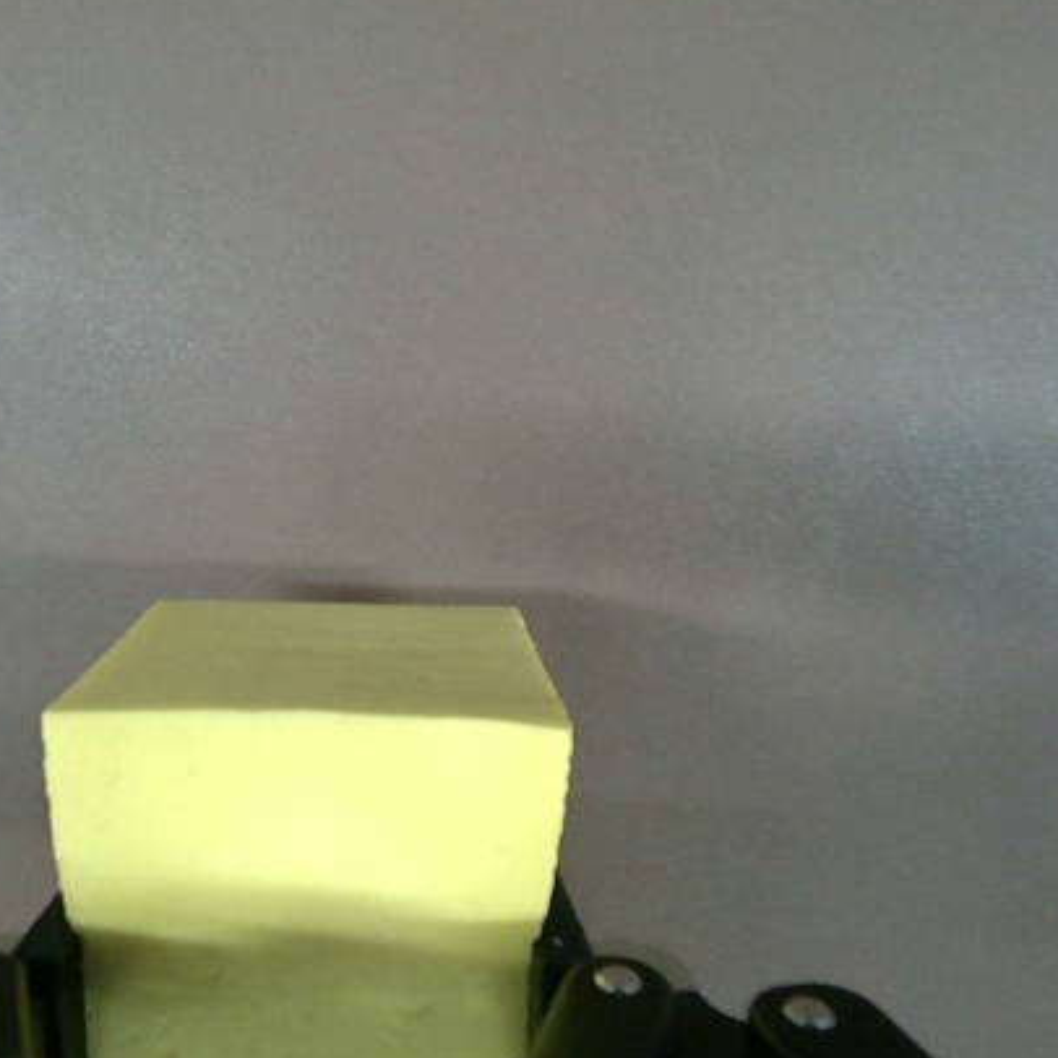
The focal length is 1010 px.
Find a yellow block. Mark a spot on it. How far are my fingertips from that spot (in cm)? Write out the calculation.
Where the fingertips would meet: at (320, 919), depth ≈ 16.4 cm
Yellow block: at (308, 798), depth ≈ 11.9 cm
Forward = object depth − fingertip depth = 11.9 − 16.4 = -4.5 cm
Right of the fingertips ≈ 0.2 cm
Down from the fingertips ≈ -3.1 cm
Total distance = √(forward² + right² + down²) = √((-4.5)² + 0.2² + (-3.1)²) = 5.5 cm
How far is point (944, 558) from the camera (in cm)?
21.3
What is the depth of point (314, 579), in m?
0.221
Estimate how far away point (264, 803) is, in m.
0.119
